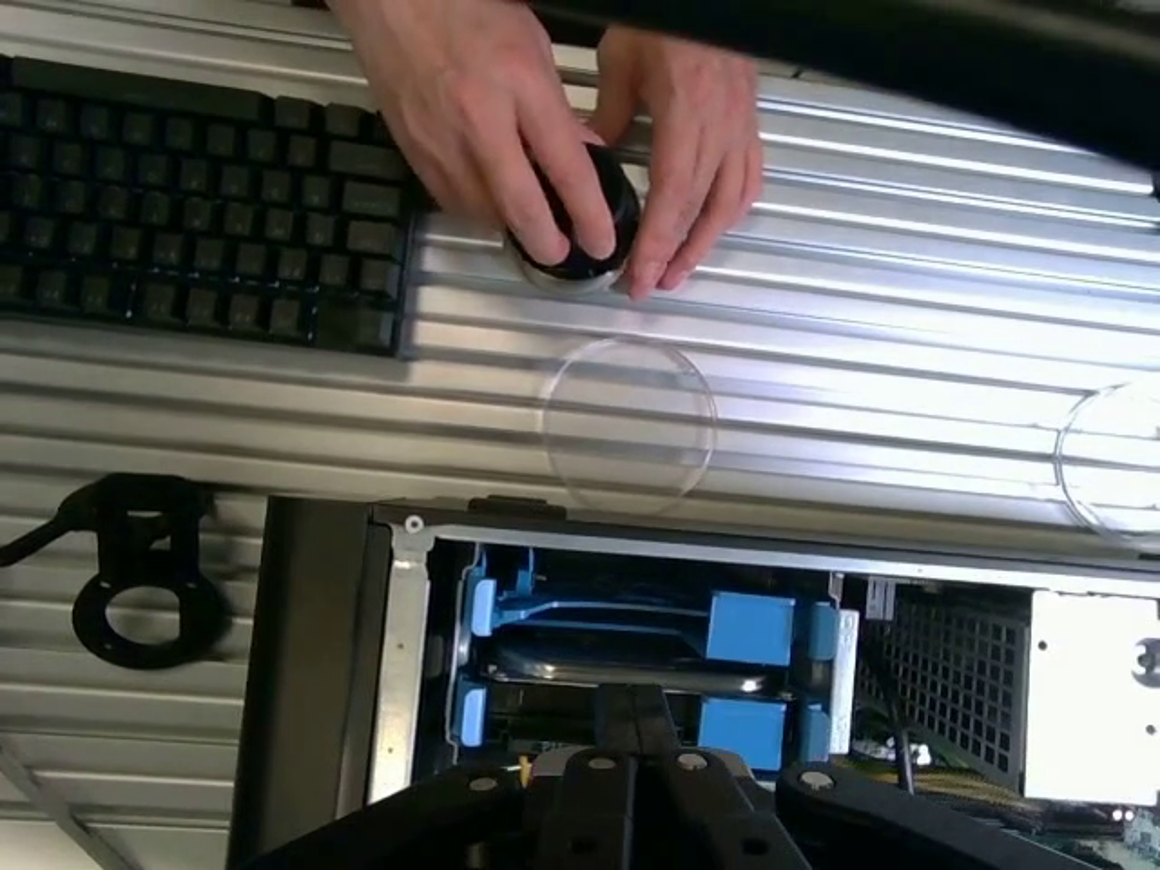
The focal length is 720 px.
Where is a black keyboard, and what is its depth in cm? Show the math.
Pixel: (183, 207)
Opposite edges: (189, 333), (214, 88)
Span in the image = √((214 - 189)² + (333 - 88)²) = 246 px
Real span ≈ 12.0 cm
Depth = focal length × real span / span in the image = 720 × 12.0 / 246 = 35.1 cm
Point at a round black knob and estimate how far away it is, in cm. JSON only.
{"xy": [582, 272], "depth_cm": 36.3}
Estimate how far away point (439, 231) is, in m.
0.382
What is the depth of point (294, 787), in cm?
19.1
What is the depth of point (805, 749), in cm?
21.6
